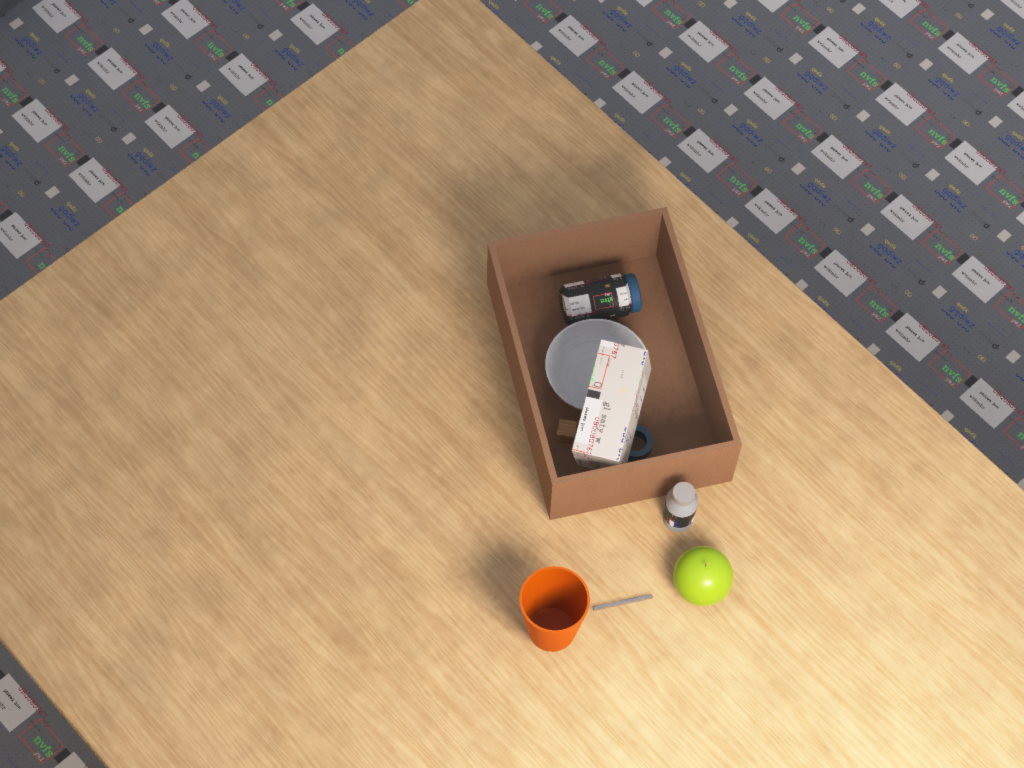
range to pixel (706, 453) (meters) = 2.66
farther object (pixel (685, 160) | the bottle @ (680, 507)) = pixel (685, 160)
shallower of pixel (769, 93) and pixel (641, 232) = pixel (641, 232)
